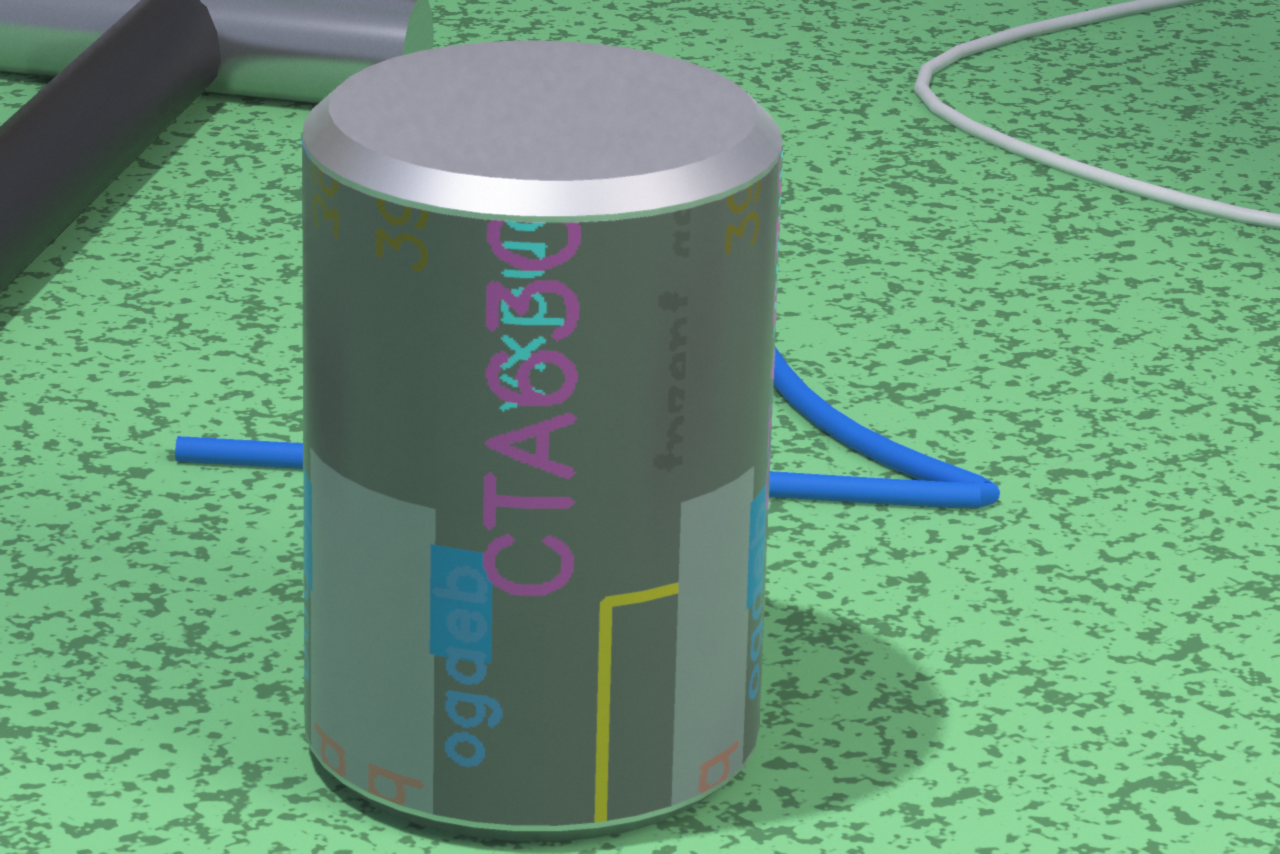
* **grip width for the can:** 2.9in
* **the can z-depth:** 26.3in
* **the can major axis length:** 5.0in
